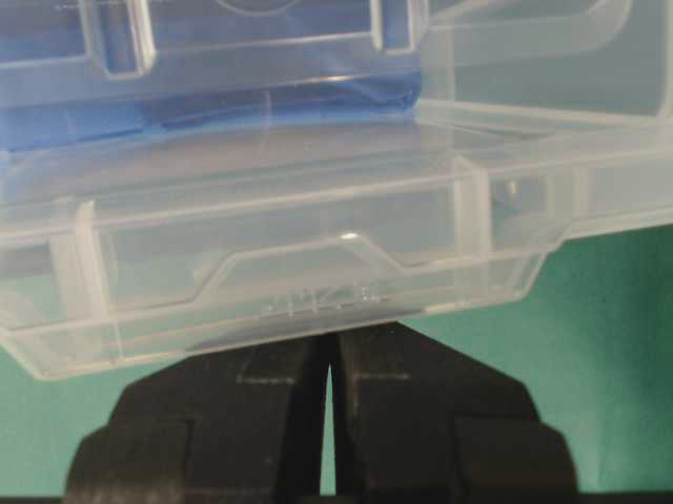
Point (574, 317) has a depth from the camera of 28.2 centimeters.
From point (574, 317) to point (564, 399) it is 3.7 centimeters.
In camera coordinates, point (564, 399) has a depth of 29.1 centimeters.
